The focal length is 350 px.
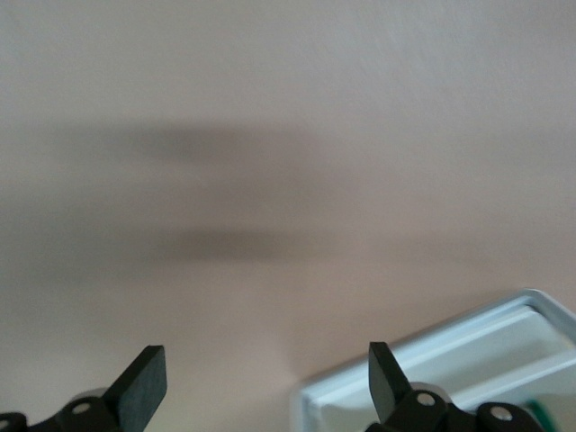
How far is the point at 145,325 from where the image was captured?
0.37m

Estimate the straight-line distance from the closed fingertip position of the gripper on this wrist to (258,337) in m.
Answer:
0.23

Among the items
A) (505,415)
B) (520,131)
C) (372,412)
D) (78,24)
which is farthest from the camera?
(372,412)

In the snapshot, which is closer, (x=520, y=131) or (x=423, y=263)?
(x=520, y=131)

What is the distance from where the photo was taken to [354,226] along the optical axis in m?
0.33

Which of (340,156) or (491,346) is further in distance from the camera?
(491,346)

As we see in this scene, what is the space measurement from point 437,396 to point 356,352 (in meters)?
0.30

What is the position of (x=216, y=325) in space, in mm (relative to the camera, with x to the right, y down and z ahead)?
(-80, 113, 373)

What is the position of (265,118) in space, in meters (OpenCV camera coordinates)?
(-0.021, -0.085, 0.293)

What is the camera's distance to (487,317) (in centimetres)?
35.0

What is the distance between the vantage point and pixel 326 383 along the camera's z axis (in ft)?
1.25

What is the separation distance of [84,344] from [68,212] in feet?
0.51

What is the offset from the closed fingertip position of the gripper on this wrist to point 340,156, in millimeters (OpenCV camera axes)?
(54, -118, 141)

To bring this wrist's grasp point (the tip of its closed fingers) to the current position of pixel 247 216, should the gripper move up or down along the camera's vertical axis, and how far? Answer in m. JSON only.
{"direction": "up", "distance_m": 0.065}

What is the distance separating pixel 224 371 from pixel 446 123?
34.5cm

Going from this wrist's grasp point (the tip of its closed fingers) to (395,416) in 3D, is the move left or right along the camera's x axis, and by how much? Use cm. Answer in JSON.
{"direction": "right", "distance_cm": 3.9}

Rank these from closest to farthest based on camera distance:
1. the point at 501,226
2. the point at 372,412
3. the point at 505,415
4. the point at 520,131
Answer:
1. the point at 505,415
2. the point at 520,131
3. the point at 501,226
4. the point at 372,412

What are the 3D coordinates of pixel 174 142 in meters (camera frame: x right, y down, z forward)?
(-0.100, -0.067, 0.300)

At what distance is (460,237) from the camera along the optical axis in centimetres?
33.4

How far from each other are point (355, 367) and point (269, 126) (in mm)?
269

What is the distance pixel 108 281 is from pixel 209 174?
158mm

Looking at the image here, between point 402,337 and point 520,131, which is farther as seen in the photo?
point 402,337

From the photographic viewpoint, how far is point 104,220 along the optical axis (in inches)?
12.85

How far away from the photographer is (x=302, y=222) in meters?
0.33

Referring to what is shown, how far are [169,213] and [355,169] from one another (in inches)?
6.91

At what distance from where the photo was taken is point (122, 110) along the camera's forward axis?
0.949 feet

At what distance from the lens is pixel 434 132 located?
0.976 ft
